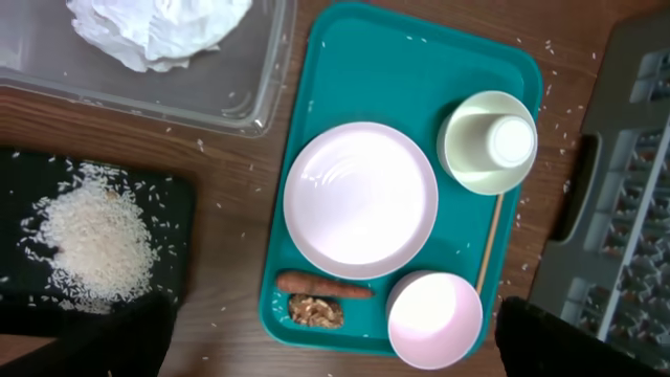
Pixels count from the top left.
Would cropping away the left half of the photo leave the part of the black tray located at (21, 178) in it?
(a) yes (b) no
b
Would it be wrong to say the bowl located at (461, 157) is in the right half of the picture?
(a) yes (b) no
b
